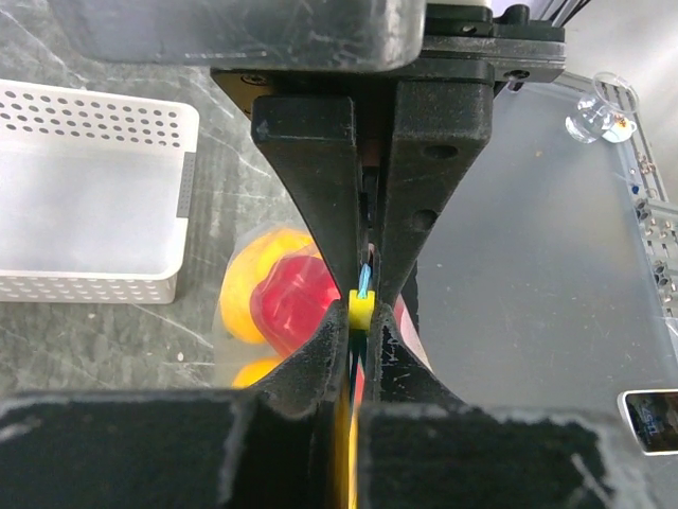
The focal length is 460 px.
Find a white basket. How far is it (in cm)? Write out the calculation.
Position in the image: (66, 163)
Opposite edges: (62, 301), (68, 89)
Size in pixels = √((68 − 62)² + (301 − 89)²) = 212 px
Real size ≈ 21.6 cm
Distance from the camera = focal length × real size / size in pixels = 460 × 21.6 / 212 = 46.9 cm
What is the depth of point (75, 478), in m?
0.03
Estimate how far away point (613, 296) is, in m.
0.66
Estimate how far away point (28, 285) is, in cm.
39.6
